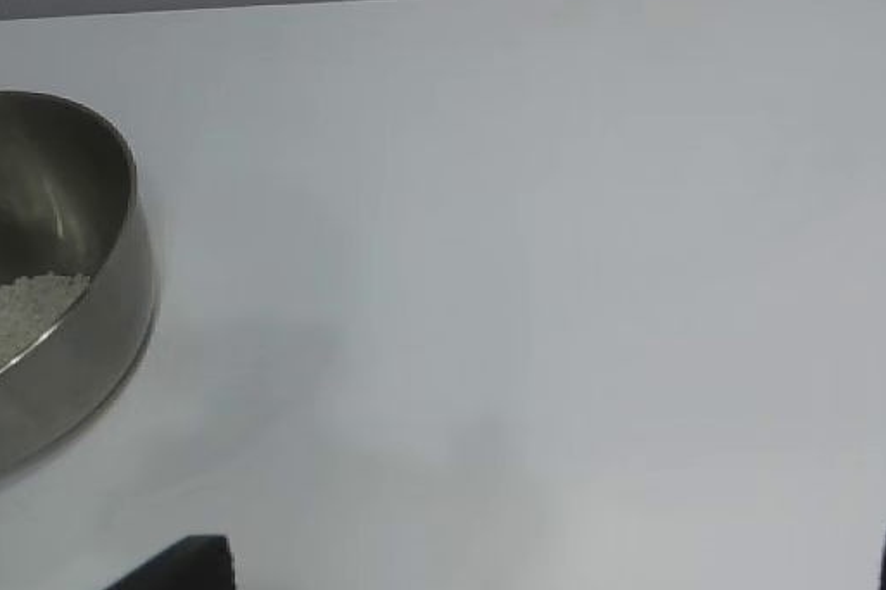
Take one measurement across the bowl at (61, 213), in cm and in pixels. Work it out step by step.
Physical span: about 15.7 cm
Opposite edges: (69, 100), (69, 432)
Apparent span = 432 - 100 = 332 px
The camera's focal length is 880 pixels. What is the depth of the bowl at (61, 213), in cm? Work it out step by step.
Distance from the camera = focal length * physical span / apparent span = 880 * 15.7 / 332 = 41.6 cm
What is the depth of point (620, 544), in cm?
35.7
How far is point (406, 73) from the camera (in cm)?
56.3
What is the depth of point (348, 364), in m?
0.419
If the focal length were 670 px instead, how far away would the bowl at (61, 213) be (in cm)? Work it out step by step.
Distance from the camera = focal length * physical span / apparent span = 670 * 15.7 / 332 = 31.7 cm
